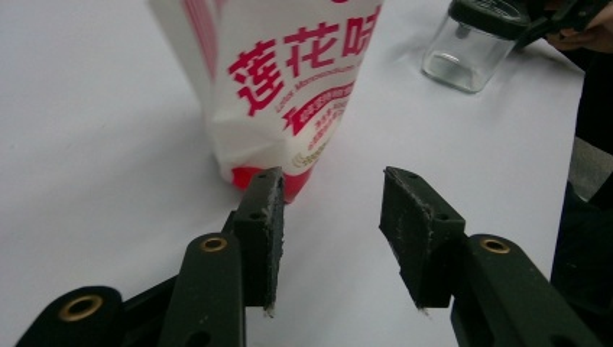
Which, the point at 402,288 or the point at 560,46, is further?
the point at 560,46

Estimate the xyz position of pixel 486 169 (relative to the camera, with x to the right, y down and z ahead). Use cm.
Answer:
(16.2, -0.3, 27.8)

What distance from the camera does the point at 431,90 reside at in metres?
0.345

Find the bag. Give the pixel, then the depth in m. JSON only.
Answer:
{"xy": [282, 80], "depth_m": 0.139}

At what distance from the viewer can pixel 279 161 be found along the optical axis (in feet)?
0.533

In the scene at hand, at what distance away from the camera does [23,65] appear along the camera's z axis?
0.803ft

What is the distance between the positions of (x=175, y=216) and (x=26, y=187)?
8.8cm

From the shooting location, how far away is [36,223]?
172 mm

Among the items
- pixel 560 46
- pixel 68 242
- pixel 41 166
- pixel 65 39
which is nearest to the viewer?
pixel 68 242

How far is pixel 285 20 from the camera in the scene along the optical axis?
12.0 cm

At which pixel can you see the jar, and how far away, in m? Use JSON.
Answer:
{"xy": [469, 46], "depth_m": 0.318}

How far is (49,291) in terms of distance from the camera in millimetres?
154

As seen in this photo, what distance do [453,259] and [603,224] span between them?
1.344 ft

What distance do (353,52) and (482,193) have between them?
0.181 meters

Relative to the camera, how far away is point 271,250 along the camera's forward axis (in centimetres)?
7.8

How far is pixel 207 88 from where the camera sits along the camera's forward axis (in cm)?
13.0

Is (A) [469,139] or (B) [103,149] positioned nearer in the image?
(B) [103,149]

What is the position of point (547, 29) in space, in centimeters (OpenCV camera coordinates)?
(29.2, -17.3, 37.4)

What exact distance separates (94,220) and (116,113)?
92mm
